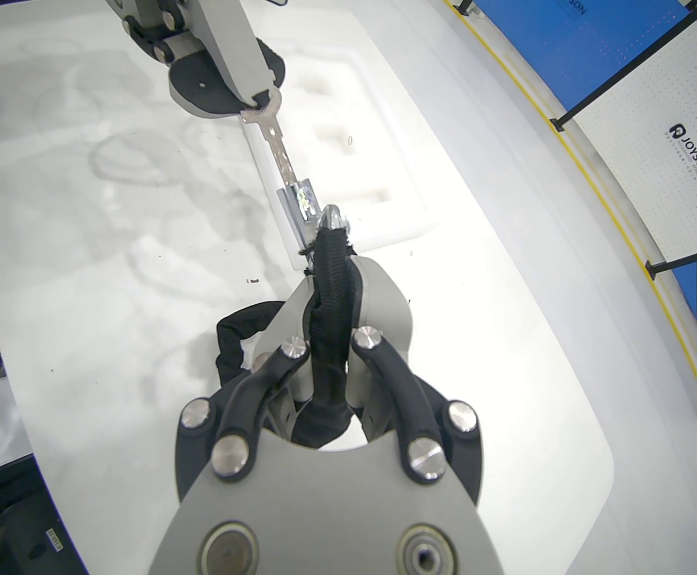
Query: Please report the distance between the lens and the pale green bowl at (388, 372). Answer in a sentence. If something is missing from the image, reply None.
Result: None
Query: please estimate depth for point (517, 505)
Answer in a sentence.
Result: The distance from the camera to point (517, 505) is 11.6 in.
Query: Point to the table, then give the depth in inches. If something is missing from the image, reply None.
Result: (136, 180), 10.2 in
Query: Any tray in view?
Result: Yes
